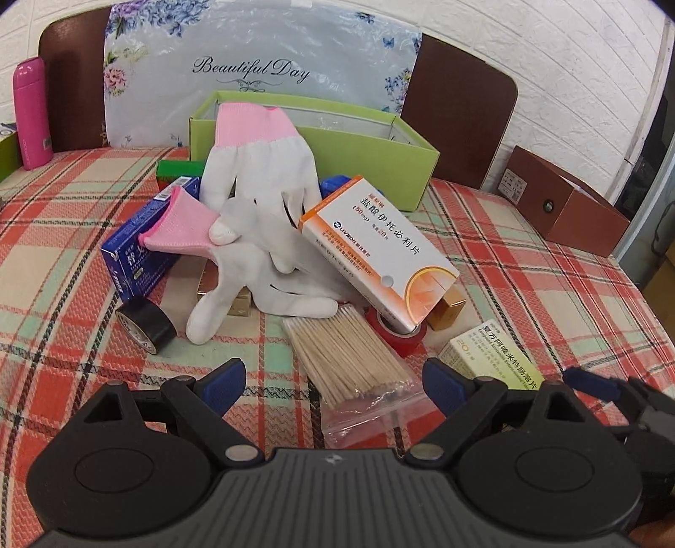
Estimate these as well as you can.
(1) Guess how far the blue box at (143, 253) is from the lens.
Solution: 0.193 m.
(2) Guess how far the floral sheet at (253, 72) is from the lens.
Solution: 0.366 m.
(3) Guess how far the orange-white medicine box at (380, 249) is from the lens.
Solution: 0.224 m.
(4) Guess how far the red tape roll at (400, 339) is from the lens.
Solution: 0.216 m.
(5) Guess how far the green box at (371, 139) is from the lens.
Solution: 0.304 m.
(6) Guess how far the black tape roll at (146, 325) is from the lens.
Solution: 0.166 m.
